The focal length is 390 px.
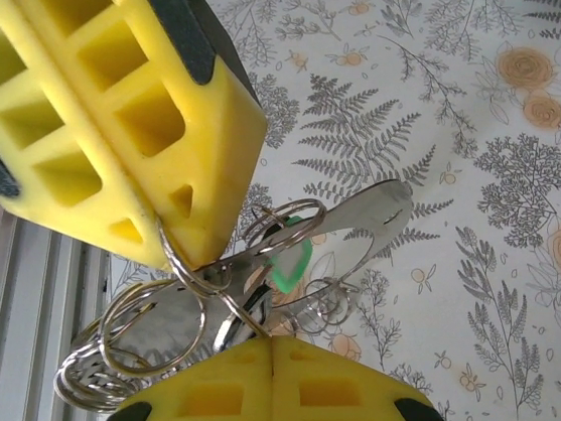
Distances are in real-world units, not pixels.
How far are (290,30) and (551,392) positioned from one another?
12.38 inches

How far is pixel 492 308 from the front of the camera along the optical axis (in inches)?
9.41

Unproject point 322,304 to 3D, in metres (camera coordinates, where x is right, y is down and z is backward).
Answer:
(0.026, 0.059, -0.246)

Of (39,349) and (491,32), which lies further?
(491,32)

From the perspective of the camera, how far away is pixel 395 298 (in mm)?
245

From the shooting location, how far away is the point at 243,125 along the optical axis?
7.6 centimetres

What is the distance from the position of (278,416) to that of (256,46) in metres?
0.324

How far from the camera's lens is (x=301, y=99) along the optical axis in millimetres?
309

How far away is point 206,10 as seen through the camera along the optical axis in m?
0.074

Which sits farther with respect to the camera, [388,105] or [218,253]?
[388,105]

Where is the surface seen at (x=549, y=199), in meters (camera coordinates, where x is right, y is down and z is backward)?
(0.177, -0.007, -0.263)

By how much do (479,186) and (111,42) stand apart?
0.860ft

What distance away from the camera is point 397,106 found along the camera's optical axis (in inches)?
11.81

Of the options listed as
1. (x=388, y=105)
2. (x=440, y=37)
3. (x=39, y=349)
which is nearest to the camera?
(x=39, y=349)

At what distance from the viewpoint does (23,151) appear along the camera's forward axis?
0.071m

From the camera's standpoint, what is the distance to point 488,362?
0.228m

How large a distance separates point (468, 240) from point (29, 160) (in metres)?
0.252
